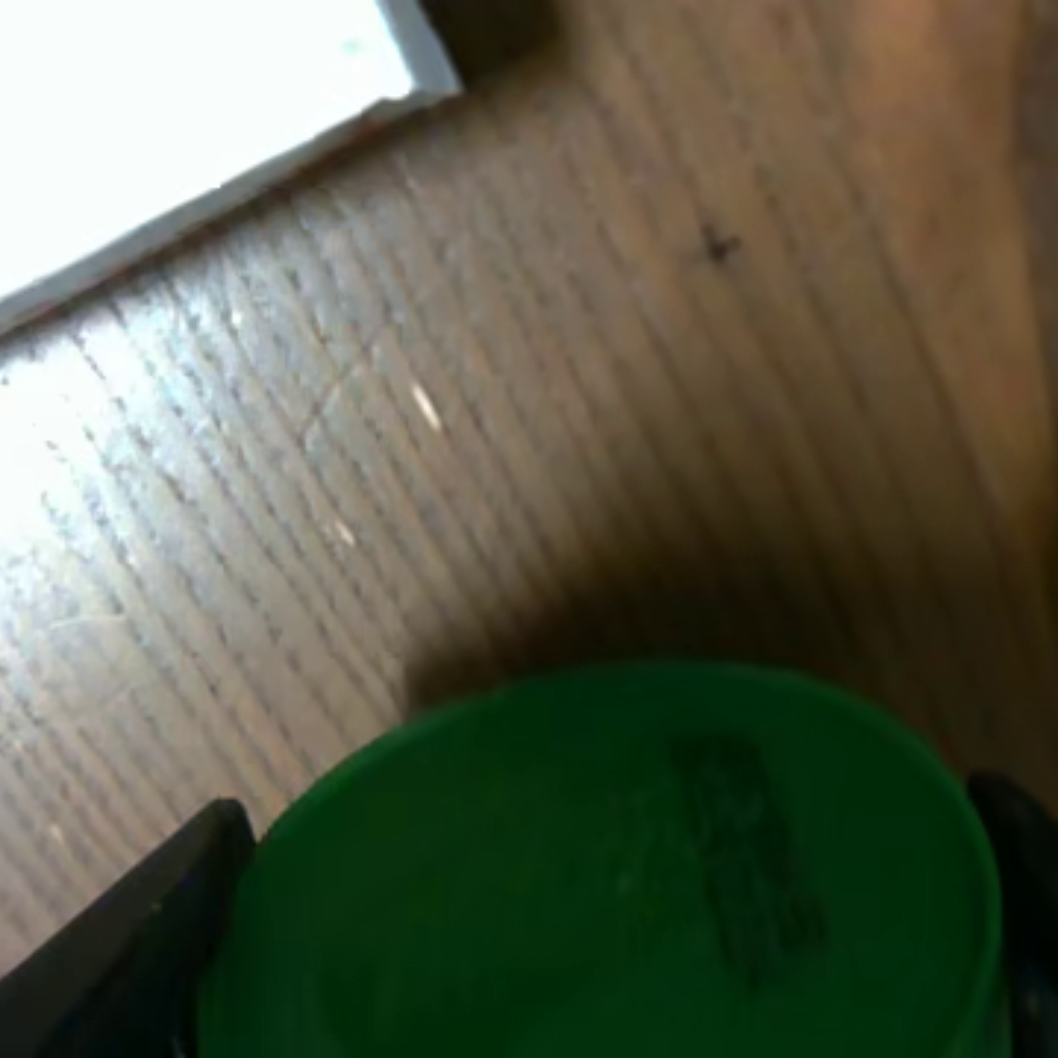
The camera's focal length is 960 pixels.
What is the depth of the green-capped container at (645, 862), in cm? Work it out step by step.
Physical size ≈ 6.0 cm
Edges: (257, 861), (991, 861)
Apparent size = 991 − 257 = 734 px
Depth = focal length × physical size / apparent size = 960 × 6.0 / 734 = 7.8 cm
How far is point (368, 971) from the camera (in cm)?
7.6
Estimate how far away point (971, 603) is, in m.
0.116
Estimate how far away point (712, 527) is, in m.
0.112
